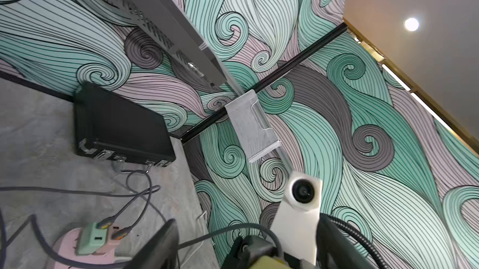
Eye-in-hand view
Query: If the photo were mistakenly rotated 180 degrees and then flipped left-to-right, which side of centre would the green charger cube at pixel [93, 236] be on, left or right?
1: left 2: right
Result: 1: left
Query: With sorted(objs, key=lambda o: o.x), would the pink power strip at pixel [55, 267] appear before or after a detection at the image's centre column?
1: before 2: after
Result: 1: before
